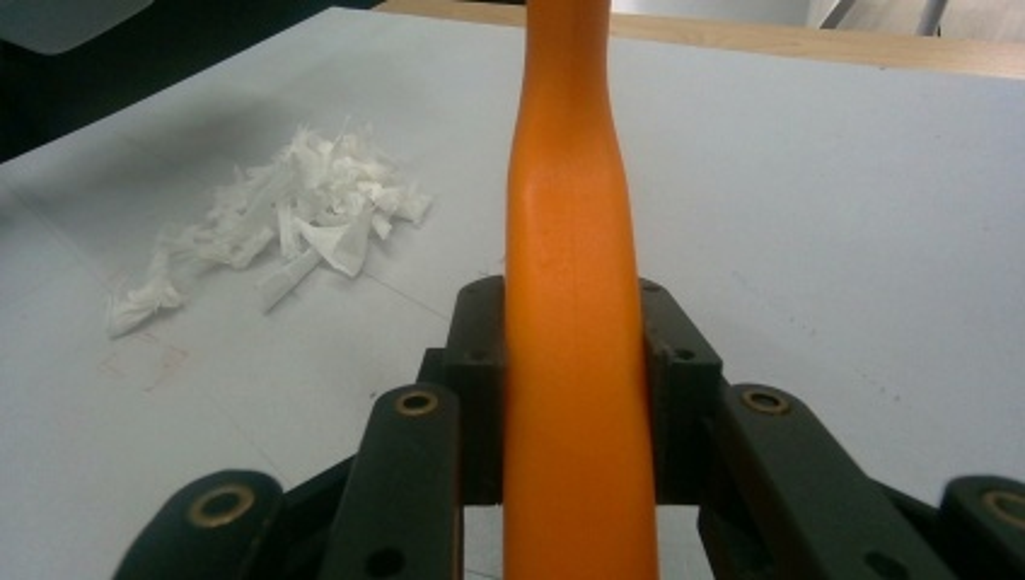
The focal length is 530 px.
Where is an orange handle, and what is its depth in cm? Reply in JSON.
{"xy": [578, 433], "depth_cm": 7.7}
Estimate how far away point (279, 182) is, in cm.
29.7
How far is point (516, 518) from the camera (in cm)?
7.5
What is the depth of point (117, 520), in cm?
19.8
